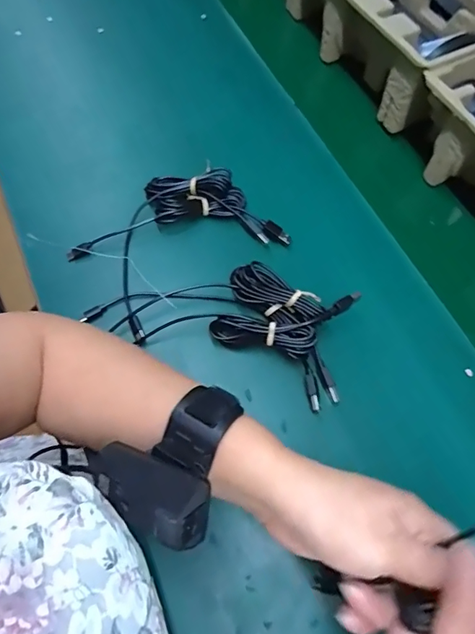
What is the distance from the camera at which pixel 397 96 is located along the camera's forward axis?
0.47 meters

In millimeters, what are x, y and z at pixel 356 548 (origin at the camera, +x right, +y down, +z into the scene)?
(59, 112, 242)

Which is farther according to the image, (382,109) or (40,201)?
(40,201)

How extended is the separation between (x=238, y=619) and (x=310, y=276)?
331 millimetres

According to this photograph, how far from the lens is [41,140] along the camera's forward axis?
1.982 ft

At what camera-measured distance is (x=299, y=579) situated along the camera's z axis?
0.36 metres

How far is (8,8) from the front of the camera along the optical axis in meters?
0.68

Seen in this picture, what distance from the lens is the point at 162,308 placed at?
16.98 inches

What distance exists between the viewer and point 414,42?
426mm

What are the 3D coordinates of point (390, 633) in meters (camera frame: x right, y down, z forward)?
(0.080, 0.162, 0.261)

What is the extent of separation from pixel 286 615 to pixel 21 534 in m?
0.23

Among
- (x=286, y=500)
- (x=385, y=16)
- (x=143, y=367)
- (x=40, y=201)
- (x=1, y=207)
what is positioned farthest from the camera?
(x=1, y=207)

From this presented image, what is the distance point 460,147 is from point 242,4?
45.5cm

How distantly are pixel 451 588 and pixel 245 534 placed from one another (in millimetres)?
166

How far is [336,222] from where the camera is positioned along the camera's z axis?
1.706ft

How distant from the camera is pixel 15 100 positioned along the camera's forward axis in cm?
54.8

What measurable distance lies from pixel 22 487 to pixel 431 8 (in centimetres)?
59.7

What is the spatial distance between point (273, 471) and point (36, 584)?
0.12 metres

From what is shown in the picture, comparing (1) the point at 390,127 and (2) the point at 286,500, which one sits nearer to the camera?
(2) the point at 286,500

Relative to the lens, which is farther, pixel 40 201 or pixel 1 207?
pixel 1 207

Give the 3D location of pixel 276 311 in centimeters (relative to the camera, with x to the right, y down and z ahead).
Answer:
(3.5, -0.8, 41.3)

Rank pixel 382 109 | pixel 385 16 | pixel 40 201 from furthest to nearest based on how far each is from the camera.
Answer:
pixel 40 201 → pixel 382 109 → pixel 385 16

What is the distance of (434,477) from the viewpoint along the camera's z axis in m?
0.44
